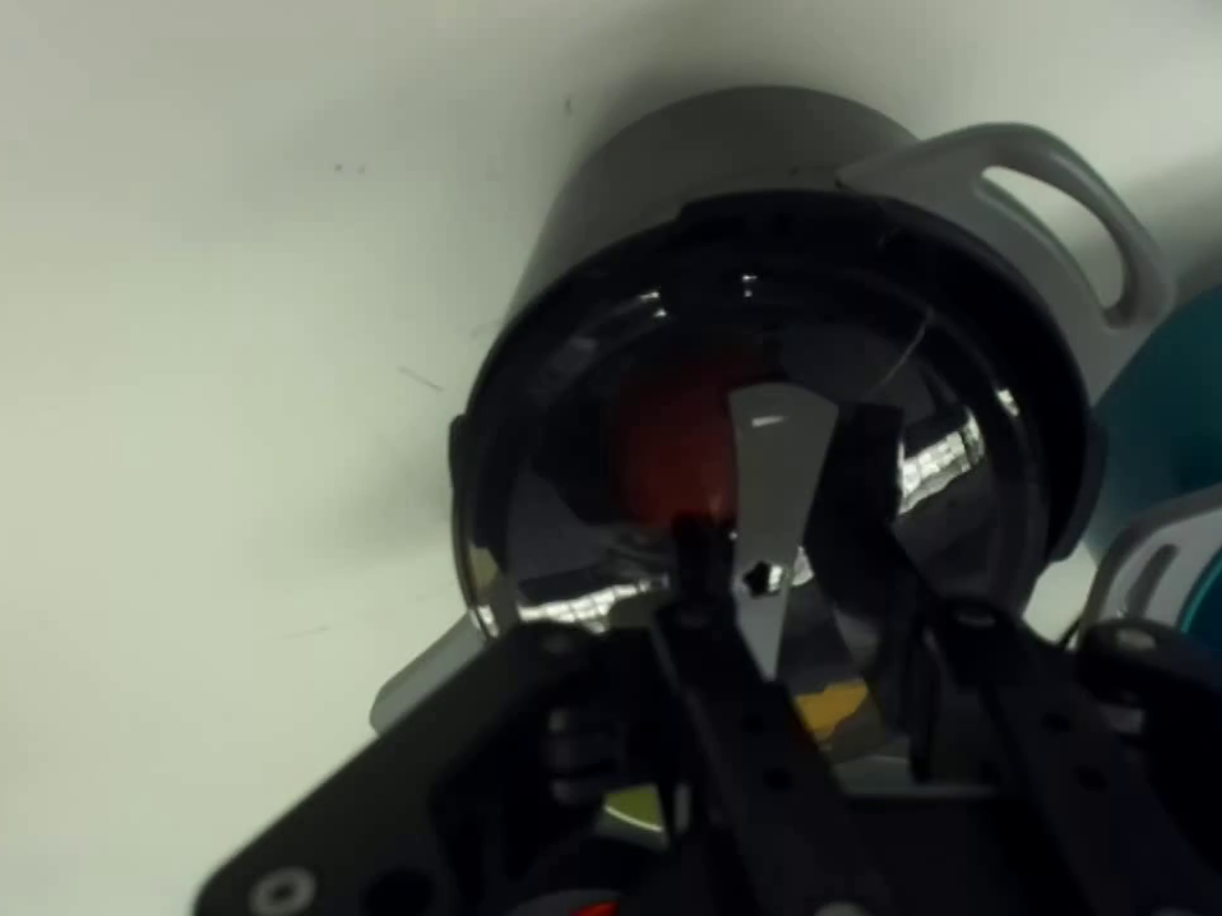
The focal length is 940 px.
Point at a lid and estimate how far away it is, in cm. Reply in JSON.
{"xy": [800, 288], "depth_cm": 14.9}
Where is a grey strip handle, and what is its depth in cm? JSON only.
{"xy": [931, 174], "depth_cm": 14.4}
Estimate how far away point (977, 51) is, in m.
0.21
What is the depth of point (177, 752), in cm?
36.4
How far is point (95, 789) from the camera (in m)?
0.38
